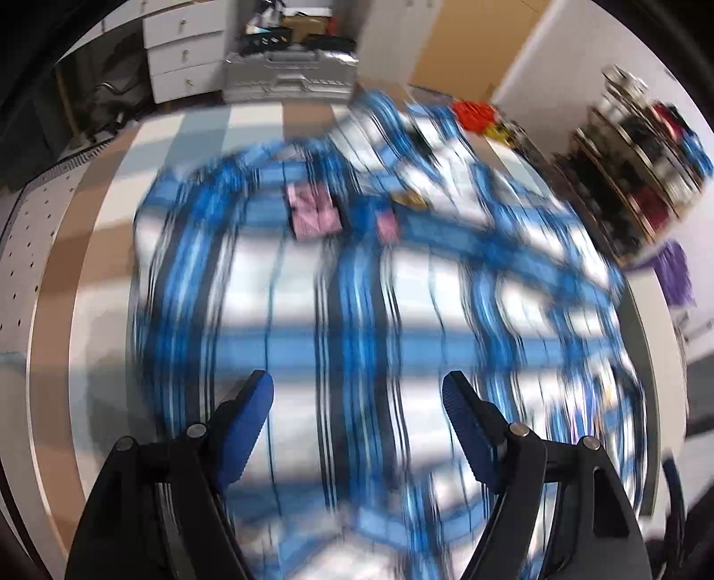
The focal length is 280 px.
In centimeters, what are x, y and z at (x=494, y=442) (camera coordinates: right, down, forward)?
(4.1, 4.1, 6.8)

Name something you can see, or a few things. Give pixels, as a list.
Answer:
- grey case [290,76]

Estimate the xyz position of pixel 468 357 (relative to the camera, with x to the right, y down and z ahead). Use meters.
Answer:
(0.083, 0.038, 0.193)

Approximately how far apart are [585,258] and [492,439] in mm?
351

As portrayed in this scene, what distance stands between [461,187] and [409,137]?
0.080 meters

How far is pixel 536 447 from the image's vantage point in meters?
0.060

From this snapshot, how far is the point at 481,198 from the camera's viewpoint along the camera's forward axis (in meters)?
0.254

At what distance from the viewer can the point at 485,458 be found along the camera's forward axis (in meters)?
0.069

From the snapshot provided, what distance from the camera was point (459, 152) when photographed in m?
0.270

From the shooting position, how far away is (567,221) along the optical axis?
0.946ft

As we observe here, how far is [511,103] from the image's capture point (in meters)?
1.326

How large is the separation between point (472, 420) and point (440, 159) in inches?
10.51

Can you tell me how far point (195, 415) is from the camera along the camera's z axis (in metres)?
0.137

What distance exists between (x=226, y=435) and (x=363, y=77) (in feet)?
4.248

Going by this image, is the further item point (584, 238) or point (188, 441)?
point (584, 238)

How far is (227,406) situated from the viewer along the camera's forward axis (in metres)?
0.084

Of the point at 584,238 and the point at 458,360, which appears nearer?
the point at 458,360

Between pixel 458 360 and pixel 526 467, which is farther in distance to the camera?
pixel 458 360
